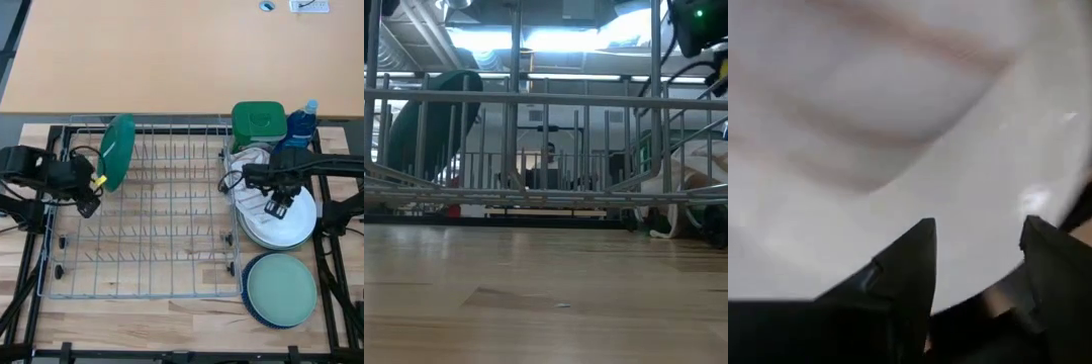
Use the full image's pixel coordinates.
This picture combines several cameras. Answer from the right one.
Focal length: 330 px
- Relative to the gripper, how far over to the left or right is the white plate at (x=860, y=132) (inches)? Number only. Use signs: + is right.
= -3
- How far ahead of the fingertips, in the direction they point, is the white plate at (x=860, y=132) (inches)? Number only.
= 5
